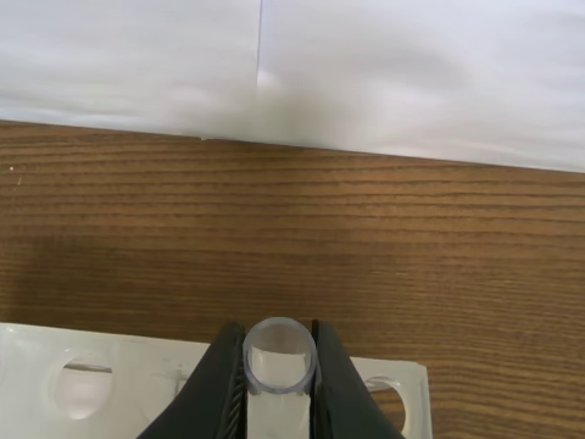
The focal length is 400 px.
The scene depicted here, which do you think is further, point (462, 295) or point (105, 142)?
point (105, 142)

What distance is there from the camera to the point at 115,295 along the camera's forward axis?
0.707 ft

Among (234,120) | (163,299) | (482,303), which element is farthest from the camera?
(234,120)

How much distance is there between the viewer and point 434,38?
208 millimetres

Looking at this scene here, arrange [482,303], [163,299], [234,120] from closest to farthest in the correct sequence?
1. [163,299]
2. [482,303]
3. [234,120]

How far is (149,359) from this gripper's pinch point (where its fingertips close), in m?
0.043

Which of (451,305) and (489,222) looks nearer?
(451,305)

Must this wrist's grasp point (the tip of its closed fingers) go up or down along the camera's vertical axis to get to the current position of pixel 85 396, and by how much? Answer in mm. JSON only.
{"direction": "down", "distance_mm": 21}

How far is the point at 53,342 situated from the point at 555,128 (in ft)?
0.982

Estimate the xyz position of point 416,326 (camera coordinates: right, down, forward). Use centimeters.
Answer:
(7.0, 6.1, 22.9)

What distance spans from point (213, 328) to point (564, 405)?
194 mm

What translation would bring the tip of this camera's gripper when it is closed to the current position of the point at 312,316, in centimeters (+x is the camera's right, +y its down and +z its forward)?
(1.5, 2.3, 12.6)

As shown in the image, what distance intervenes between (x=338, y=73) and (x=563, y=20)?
111 millimetres

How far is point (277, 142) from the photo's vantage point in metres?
0.280

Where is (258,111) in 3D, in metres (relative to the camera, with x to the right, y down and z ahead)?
(-0.022, -0.069, 0.255)

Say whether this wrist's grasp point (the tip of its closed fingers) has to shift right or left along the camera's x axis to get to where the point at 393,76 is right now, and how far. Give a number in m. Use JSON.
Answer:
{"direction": "right", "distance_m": 0.061}

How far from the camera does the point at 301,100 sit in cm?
24.7

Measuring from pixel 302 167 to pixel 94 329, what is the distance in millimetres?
159

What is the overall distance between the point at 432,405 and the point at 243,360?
16.4cm

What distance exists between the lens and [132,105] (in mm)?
249

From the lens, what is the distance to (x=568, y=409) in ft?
0.712

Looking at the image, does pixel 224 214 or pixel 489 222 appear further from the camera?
pixel 489 222

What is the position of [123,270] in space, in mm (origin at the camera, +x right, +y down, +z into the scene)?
(-96, 29, 223)

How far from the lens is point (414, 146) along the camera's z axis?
0.281 metres

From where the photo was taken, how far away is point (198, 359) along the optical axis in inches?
4.61

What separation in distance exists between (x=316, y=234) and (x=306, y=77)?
9.3 centimetres

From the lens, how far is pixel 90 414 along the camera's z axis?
4.39 inches
